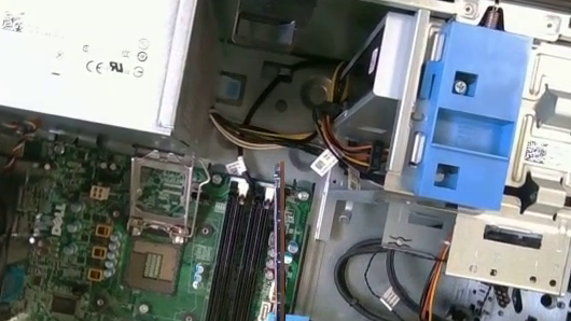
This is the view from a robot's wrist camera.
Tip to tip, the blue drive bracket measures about 0.082 metres.
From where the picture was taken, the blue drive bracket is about 0.198 metres away.
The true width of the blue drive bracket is 0.045 metres.
